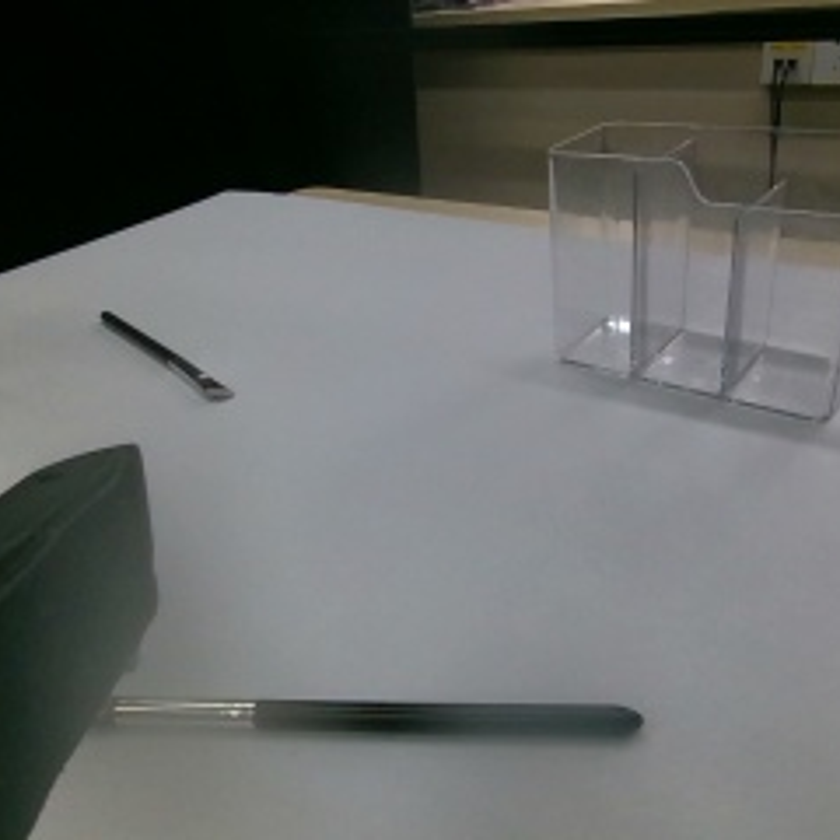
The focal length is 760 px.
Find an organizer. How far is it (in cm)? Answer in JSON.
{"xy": [722, 222], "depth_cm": 28.8}
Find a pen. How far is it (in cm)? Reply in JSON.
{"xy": [211, 386], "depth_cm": 37.8}
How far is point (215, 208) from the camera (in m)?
0.692
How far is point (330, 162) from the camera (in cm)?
141.8
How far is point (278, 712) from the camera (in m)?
0.208
